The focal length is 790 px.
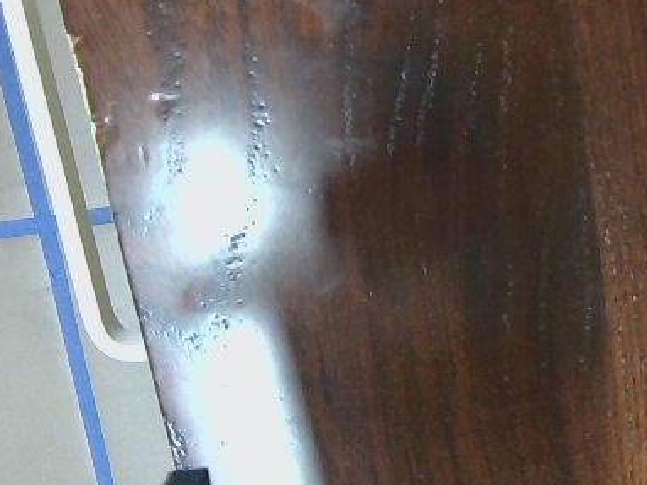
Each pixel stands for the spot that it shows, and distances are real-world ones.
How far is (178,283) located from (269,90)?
0.219 ft

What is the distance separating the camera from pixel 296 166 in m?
0.238

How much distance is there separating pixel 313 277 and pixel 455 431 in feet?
0.226

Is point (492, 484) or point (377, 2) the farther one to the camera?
point (492, 484)

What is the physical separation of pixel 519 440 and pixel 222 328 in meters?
0.102

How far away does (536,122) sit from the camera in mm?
228

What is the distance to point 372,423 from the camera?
259mm

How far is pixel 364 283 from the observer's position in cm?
24.6

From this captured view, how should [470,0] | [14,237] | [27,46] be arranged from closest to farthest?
[470,0] < [27,46] < [14,237]

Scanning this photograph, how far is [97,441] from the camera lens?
52.3 centimetres

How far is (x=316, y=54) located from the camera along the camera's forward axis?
0.751ft

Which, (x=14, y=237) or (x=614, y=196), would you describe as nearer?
(x=614, y=196)

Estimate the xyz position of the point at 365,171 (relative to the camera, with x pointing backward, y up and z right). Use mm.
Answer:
(-237, 21, 13)

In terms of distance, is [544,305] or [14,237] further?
[14,237]

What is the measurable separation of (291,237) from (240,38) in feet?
0.201

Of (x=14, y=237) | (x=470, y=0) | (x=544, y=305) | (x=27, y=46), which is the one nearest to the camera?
(x=470, y=0)

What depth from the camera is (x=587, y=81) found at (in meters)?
0.224

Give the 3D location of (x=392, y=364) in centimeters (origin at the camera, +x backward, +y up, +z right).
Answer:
(-25.3, -3.9, 2.2)

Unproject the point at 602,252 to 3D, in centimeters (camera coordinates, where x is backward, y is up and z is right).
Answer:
(-23.7, -0.3, 8.6)

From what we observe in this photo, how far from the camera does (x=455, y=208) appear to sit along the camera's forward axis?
237mm

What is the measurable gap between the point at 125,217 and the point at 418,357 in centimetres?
10.0

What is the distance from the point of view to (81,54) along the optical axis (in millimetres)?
235

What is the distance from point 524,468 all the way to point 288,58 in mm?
152
